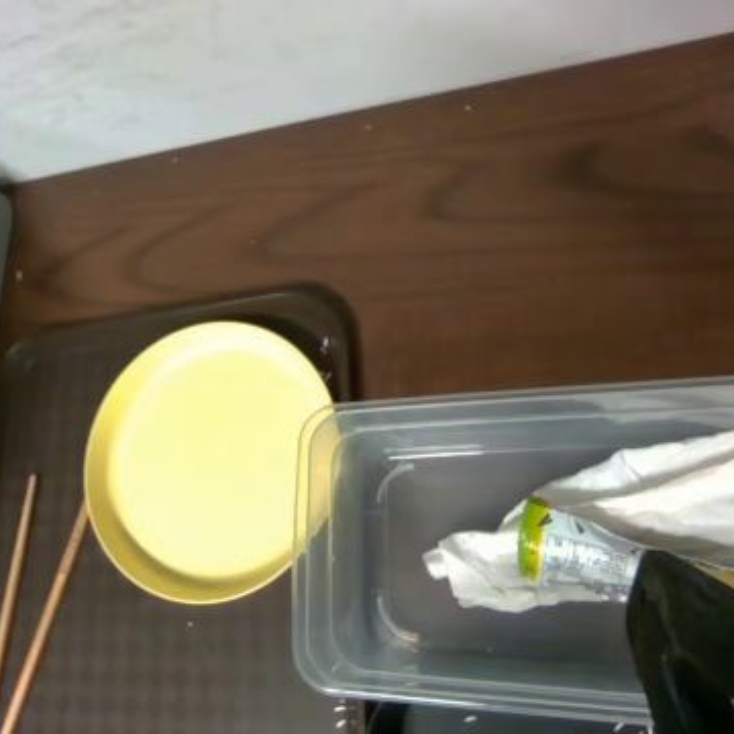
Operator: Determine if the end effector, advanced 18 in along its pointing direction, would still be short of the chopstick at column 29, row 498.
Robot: No.
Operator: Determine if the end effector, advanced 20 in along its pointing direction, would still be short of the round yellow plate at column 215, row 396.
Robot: No.
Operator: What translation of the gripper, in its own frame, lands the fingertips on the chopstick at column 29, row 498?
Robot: 20.0 cm to the left, 22.5 cm down, 33.4 cm forward.
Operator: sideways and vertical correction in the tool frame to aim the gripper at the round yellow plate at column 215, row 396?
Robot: 5.8 cm to the left, 14.3 cm down.
